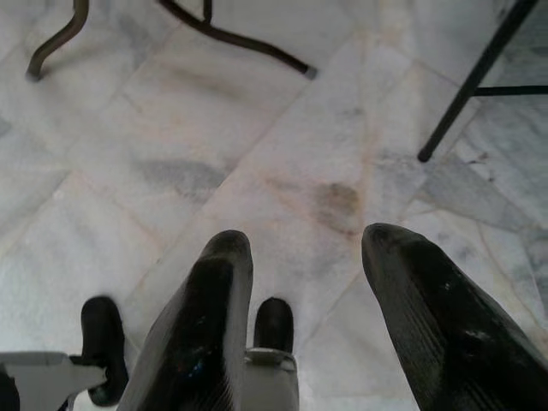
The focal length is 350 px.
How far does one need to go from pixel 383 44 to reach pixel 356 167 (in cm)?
29.3

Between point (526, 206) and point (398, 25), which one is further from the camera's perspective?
point (398, 25)

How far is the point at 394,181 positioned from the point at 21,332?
77.7cm

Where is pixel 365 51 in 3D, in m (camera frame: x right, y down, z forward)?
(0.198, -0.332, 0.750)

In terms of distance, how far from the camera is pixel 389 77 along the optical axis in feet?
2.405

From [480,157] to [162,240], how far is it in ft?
2.148

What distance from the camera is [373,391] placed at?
24.06 inches

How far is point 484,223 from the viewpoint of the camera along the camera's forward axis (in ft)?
2.179

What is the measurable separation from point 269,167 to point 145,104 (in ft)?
1.005

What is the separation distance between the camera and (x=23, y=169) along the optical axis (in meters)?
0.733

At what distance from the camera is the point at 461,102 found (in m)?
0.541

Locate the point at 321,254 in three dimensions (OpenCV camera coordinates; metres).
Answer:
(0.090, 0.097, 0.663)

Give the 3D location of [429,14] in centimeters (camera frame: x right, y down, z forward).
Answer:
(35.1, -42.8, 77.6)

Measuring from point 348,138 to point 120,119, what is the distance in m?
0.489

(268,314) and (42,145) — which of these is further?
(42,145)

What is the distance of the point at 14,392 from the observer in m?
0.375

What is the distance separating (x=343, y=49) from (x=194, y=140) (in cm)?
38.1

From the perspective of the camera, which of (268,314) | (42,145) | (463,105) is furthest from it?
(42,145)

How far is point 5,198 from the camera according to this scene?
0.721 meters

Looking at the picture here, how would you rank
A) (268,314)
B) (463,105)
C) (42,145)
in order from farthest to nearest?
(42,145) > (268,314) > (463,105)

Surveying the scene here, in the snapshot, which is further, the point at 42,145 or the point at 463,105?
the point at 42,145

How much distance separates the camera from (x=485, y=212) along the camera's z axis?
66.8 cm

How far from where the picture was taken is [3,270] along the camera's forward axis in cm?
68.8
